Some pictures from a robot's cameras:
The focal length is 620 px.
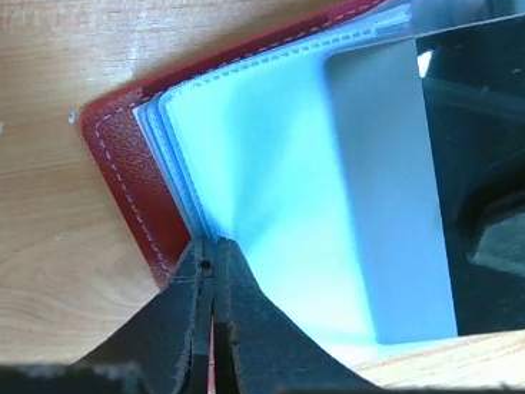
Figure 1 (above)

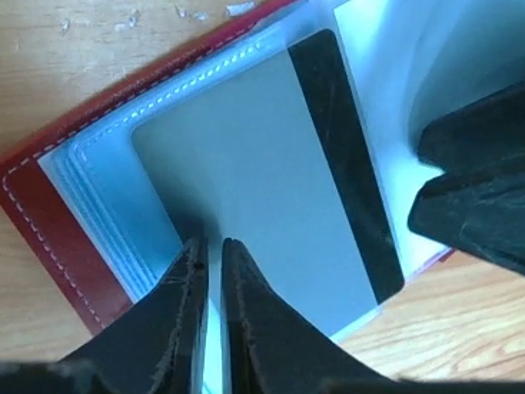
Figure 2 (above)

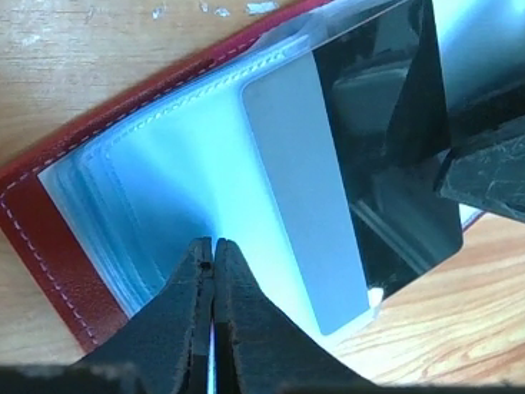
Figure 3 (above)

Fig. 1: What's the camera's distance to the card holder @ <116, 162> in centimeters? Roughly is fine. 13
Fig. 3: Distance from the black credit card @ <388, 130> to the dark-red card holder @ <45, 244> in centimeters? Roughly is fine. 9
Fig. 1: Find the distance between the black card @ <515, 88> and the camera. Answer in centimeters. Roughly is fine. 14
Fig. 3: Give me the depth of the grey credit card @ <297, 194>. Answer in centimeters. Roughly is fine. 16
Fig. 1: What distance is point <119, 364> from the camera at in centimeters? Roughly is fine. 8
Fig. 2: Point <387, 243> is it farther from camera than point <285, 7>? Yes
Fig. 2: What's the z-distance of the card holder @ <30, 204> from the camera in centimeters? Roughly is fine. 13
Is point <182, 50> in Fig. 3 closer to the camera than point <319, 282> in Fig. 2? Yes
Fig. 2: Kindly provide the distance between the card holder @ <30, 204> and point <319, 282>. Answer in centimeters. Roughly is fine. 8
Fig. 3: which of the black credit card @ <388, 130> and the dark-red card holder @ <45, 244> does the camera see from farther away black credit card
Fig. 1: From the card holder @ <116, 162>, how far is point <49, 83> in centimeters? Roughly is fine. 2
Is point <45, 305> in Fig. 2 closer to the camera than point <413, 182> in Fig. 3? Yes
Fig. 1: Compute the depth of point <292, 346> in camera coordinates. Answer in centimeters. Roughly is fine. 8
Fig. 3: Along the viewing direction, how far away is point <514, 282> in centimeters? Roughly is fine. 26
